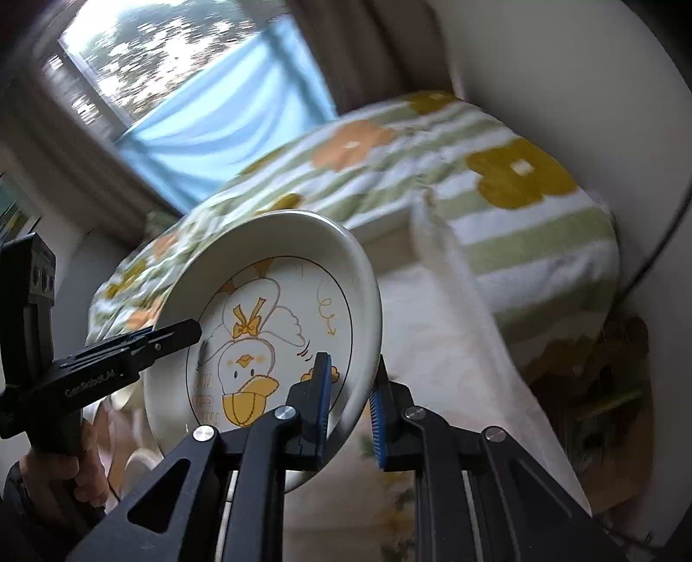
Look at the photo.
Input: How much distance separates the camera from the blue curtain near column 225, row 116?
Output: The camera is 1027 millimetres from the blue curtain near column 225, row 116.
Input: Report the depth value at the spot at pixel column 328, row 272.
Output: About 155 millimetres from the camera.
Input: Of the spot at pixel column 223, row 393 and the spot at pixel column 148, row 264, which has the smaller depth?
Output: The nearer one is the spot at pixel column 223, row 393.
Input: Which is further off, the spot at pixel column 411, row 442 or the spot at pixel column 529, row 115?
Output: The spot at pixel column 529, row 115 is deeper.
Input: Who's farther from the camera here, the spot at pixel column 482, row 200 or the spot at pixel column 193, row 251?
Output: The spot at pixel column 193, row 251 sits farther back.
